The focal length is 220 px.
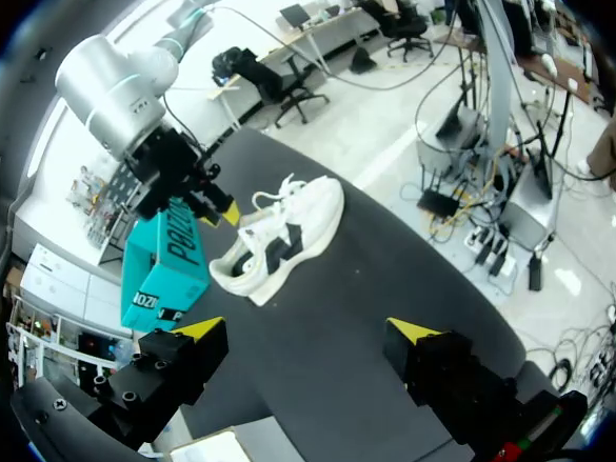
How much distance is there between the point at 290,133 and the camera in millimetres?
2166

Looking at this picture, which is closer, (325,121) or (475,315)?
(475,315)

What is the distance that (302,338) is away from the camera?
13.55 inches

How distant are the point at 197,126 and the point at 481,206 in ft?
10.786

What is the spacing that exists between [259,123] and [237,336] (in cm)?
286.5

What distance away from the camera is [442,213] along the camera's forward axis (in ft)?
3.039

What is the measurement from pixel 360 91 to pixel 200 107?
211.0 cm

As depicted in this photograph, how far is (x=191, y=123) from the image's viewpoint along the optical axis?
2542 mm

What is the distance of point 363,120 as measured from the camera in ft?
5.660

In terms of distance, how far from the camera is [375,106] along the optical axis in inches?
68.85

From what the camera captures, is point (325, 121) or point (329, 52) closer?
point (325, 121)

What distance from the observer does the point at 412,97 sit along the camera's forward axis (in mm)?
1600

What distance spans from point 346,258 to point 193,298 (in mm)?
412

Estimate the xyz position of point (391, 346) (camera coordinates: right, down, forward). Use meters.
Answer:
(0.042, 0.058, 0.096)

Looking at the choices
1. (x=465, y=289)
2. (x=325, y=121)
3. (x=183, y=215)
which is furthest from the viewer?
(x=325, y=121)

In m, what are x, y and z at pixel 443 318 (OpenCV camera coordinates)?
(0.192, 0.122, 0.254)

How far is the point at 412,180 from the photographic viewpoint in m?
1.117

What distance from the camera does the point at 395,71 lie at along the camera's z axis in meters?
1.935

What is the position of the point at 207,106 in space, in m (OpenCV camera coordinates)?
(-1.389, -1.746, 2.531)

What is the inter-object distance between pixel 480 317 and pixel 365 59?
9.655 ft

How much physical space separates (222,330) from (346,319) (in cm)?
26.5

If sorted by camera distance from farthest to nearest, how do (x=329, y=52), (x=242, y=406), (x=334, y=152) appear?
(x=329, y=52) → (x=334, y=152) → (x=242, y=406)

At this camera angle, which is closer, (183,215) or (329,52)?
(183,215)
